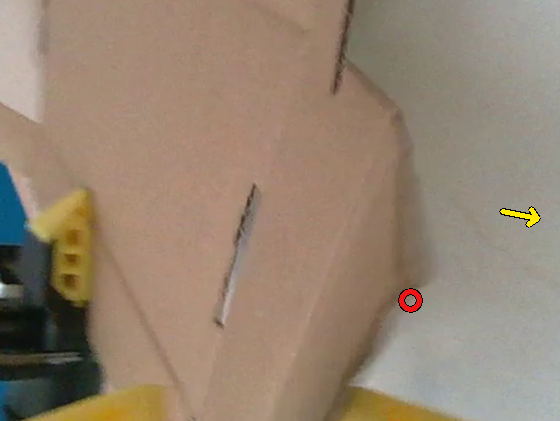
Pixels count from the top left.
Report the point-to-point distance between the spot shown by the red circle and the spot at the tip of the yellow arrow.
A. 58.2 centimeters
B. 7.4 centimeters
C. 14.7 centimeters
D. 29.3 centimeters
B
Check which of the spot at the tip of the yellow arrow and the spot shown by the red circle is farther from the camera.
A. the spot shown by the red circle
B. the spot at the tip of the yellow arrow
A
